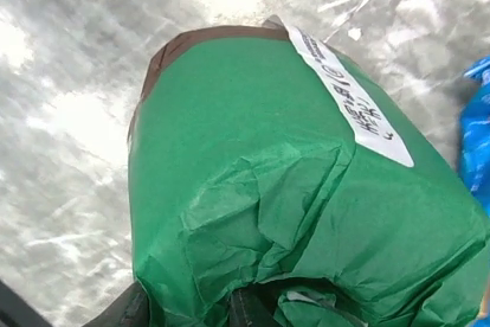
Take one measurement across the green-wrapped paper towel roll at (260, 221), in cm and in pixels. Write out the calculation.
Real size ≈ 9.7 cm
Edge pixels: (132, 236), (471, 198)
Size in the image = √((471 - 132)² + (236 - 198)²) = 341 px
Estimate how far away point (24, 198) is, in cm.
28.4
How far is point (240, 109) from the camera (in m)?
0.134
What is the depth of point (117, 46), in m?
0.256
